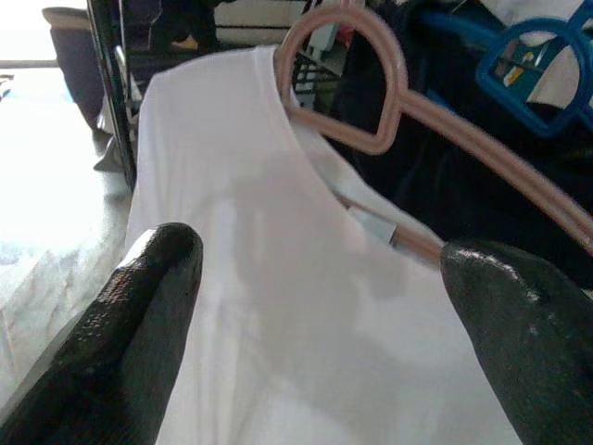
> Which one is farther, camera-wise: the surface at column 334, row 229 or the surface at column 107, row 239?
The surface at column 107, row 239.
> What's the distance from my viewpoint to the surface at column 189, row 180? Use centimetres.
29.4 centimeters.
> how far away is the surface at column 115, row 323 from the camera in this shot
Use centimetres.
6.2 centimeters.
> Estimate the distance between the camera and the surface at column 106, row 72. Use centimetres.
80.8 centimeters.
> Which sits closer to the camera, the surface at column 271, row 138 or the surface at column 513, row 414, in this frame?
The surface at column 513, row 414.
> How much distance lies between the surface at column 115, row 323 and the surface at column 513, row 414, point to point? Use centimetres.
7.5 centimeters.
